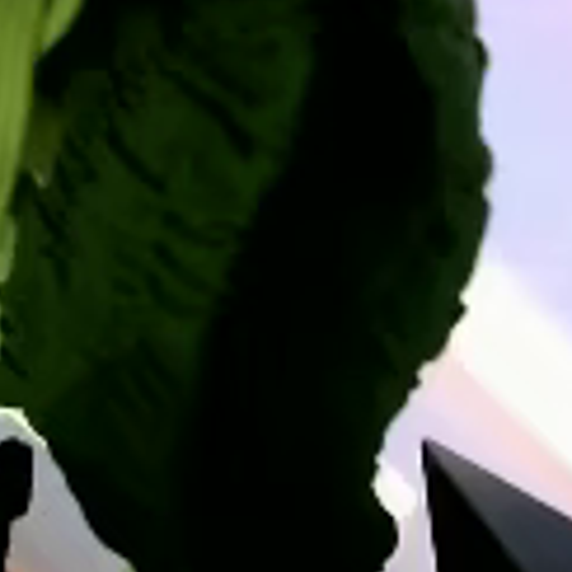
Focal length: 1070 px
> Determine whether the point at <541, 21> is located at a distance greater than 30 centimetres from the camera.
No
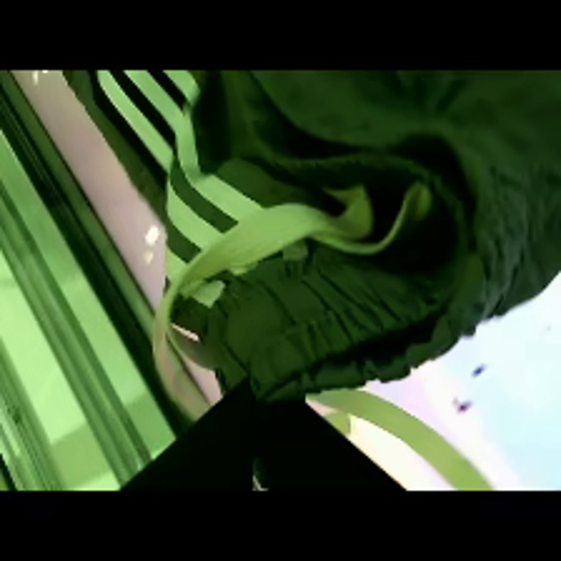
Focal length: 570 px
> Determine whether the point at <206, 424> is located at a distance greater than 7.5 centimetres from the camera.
Yes
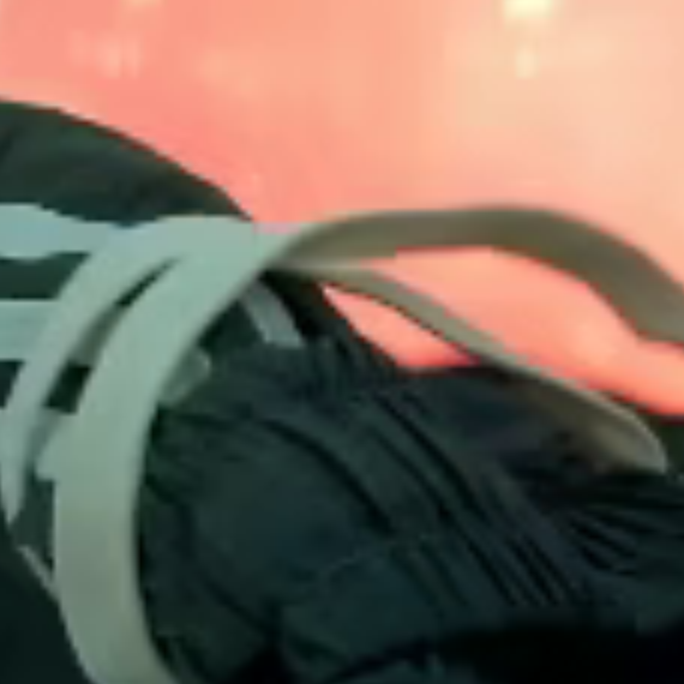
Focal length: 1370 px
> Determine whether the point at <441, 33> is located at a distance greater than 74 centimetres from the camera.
No
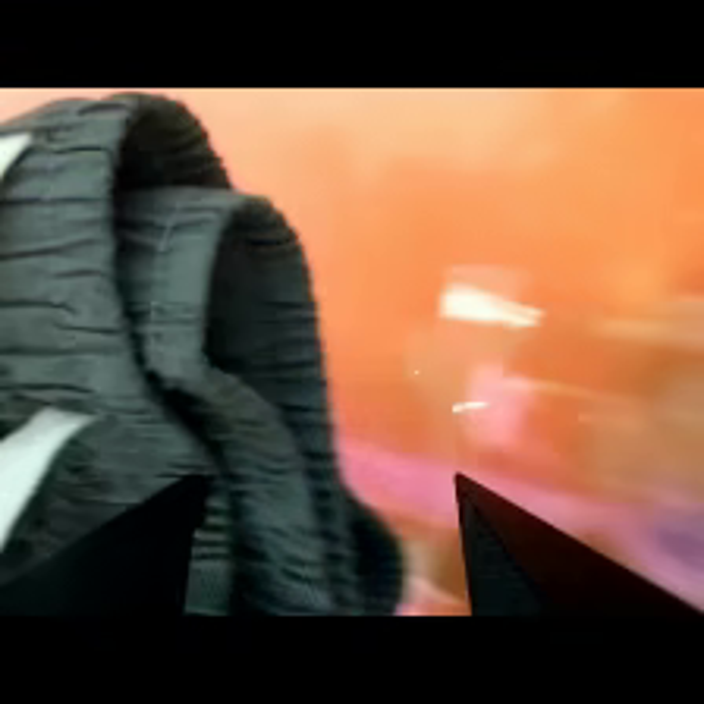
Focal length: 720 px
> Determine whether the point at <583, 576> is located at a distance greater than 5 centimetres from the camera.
Yes
